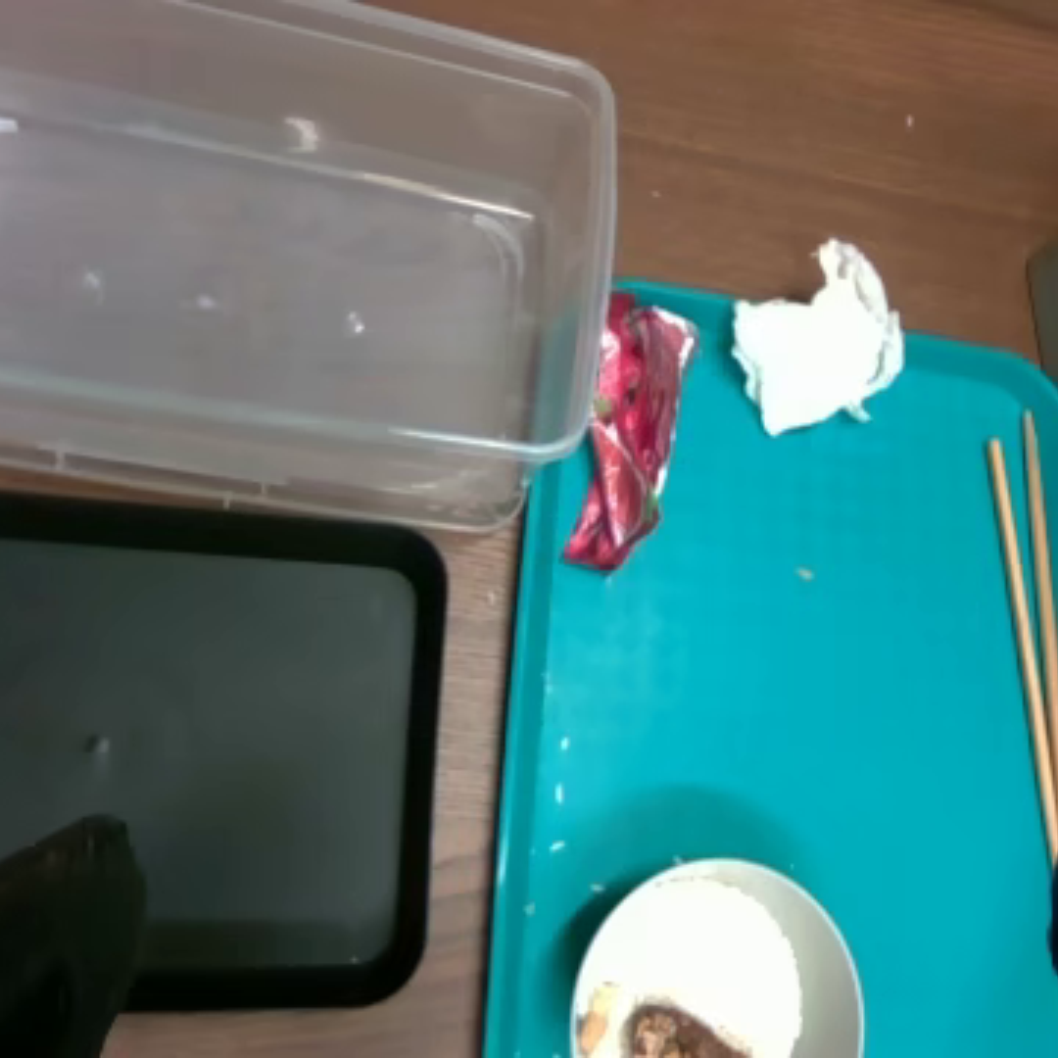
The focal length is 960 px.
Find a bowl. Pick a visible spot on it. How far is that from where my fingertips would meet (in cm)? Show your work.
Where the fingertips would meet: pixel (592, 869), depth ≈ 9.5 cm
Bowl: pixel (712, 968), depth ≈ 40.5 cm
Forward = object depth - fingertip depth = 40.5 - 9.5 = 31.0 cm
Right of the fingertips ≈ 4.8 cm
Down from the fingertips ≈ 15.2 cm
Distance = √(forward² + right² + down²) = √(31.0² + 4.8² + 15.2²) = 34.9 cm
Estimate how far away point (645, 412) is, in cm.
46.3
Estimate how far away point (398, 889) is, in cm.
39.3
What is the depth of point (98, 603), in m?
0.396
